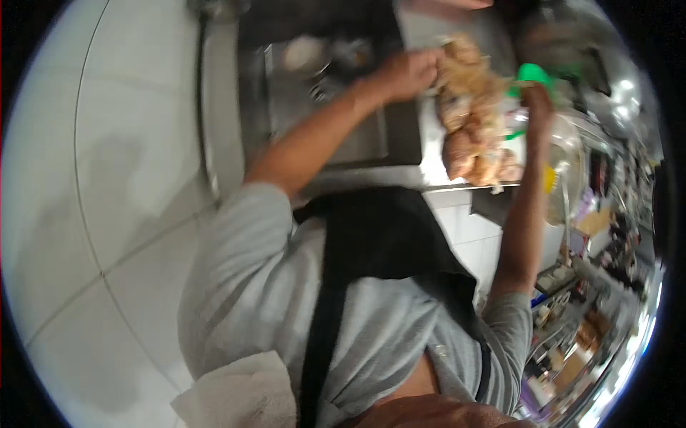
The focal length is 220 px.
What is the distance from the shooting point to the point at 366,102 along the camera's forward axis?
0.960 feet

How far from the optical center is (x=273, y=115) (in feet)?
2.29

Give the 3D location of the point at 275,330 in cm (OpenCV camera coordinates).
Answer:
(-4.2, 8.3, 13.9)

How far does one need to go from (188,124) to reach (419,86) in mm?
502

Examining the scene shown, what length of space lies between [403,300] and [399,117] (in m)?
0.70

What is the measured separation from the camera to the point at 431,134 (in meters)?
0.44

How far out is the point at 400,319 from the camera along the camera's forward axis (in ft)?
0.53

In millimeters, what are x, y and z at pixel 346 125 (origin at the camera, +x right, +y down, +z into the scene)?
(19, -134, 308)

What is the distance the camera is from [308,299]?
16.2cm

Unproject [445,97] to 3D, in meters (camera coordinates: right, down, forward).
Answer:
(0.255, -0.271, 0.401)

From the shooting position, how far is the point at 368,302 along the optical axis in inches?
6.61

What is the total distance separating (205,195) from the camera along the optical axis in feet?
1.51

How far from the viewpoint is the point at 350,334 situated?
0.14m

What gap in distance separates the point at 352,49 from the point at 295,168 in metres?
0.49

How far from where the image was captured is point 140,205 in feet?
1.00
